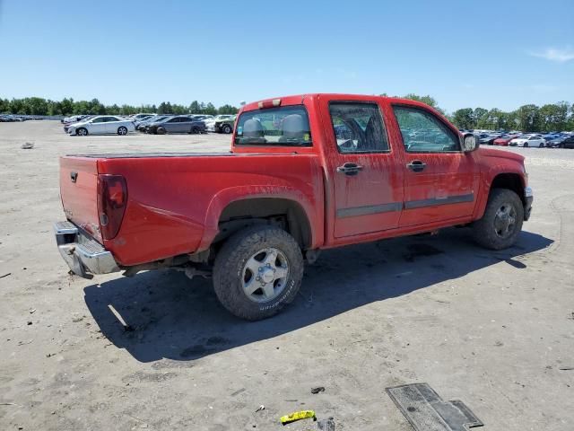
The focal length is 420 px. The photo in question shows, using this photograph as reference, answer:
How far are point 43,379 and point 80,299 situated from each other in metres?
1.31

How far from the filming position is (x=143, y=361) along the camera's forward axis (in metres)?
3.01

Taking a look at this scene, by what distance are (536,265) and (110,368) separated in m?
4.69

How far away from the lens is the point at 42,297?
4.00 meters

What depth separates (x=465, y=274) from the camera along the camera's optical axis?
4.72 m

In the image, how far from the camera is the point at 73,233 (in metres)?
3.51

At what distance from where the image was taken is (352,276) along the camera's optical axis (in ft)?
15.3

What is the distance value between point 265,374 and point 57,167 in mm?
12369

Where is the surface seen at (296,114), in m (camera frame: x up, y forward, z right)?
(0.98, 4.12, 0.09)

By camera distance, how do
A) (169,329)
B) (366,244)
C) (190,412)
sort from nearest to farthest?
(190,412), (169,329), (366,244)

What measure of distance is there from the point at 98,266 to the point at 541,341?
3.33 m

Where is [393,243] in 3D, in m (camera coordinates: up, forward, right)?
(-0.39, 5.87, 1.47)

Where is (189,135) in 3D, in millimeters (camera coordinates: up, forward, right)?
(6535, 34438, -7923)

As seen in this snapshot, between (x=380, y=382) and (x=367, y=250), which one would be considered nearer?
(x=380, y=382)

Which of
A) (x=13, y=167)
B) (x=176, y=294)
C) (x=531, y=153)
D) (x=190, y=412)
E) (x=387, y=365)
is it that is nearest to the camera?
(x=190, y=412)

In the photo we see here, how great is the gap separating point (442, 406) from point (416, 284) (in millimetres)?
2020

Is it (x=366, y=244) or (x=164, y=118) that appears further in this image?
(x=164, y=118)

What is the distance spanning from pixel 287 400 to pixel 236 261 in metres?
1.18

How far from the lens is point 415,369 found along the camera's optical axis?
2.89 metres

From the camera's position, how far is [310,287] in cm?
435

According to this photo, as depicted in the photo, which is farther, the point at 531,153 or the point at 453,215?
the point at 531,153

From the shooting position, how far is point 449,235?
6.35m

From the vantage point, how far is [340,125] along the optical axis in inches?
158
